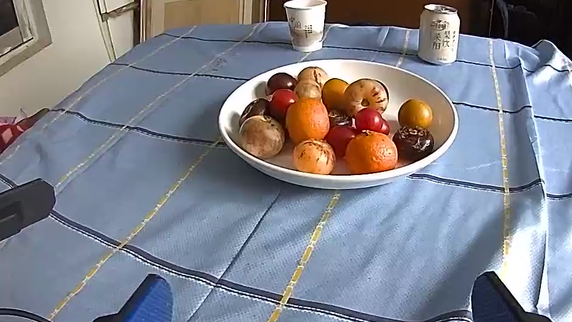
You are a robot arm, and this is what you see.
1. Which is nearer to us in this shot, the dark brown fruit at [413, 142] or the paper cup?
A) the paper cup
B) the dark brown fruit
B) the dark brown fruit
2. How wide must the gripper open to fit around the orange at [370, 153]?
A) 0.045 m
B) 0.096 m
A) 0.045 m
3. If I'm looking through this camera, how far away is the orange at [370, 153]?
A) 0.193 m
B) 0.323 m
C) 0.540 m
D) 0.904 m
B) 0.323 m
